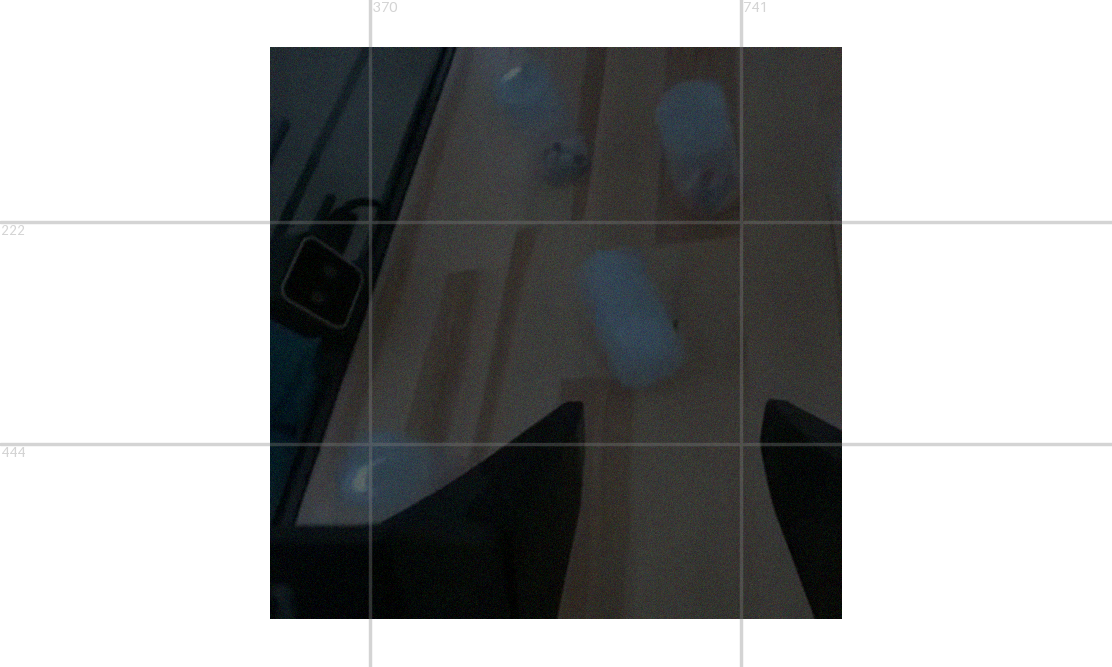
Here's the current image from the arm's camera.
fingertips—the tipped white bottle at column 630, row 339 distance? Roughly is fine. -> 11 centimeters
